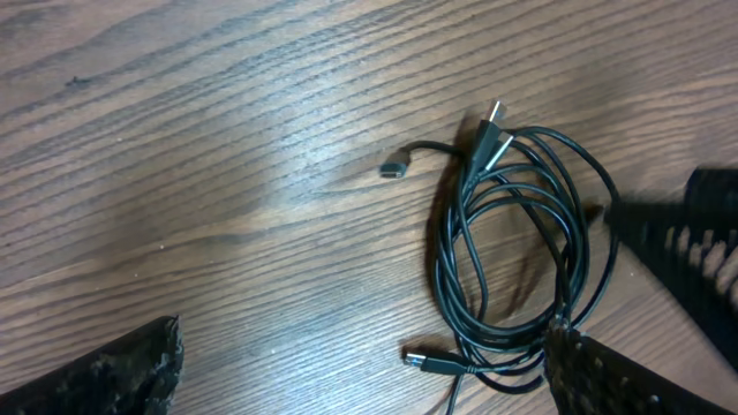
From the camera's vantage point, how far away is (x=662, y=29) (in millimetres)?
283

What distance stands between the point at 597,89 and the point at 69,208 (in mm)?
340

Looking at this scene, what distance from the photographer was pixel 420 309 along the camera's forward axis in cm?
25.1

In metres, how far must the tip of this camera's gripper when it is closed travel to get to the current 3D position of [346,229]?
0.14

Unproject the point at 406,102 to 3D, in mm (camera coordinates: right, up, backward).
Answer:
(22, 65, -230)

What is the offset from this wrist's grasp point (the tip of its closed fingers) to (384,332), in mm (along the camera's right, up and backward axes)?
(10, -48, -150)

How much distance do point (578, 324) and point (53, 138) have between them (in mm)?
353

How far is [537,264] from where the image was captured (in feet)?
0.91

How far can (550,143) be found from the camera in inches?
10.49

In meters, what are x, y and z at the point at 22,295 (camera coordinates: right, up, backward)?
(-0.172, -0.043, -0.184)

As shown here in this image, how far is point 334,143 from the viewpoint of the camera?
220mm

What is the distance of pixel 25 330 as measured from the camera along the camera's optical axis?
0.611 ft

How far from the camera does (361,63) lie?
0.719 feet

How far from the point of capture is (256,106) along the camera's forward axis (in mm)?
205

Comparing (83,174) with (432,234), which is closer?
(83,174)

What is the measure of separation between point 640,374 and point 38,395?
0.10 m

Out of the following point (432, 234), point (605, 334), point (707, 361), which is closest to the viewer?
point (432, 234)

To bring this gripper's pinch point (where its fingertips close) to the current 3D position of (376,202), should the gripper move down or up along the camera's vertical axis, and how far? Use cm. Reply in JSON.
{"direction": "up", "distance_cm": 3.7}

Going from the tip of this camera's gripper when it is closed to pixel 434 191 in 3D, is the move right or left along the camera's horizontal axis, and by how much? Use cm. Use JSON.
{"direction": "right", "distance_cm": 4.2}

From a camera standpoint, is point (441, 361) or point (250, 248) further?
point (441, 361)

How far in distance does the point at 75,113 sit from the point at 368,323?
0.20 meters

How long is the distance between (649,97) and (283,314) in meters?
0.32

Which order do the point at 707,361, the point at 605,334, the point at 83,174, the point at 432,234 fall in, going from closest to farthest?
1. the point at 83,174
2. the point at 432,234
3. the point at 605,334
4. the point at 707,361

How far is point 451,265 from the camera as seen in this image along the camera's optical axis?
238 millimetres

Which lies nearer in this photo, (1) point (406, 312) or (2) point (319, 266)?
(2) point (319, 266)

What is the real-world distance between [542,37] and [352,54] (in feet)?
0.44

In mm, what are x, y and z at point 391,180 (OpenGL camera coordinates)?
(13, 17, -234)
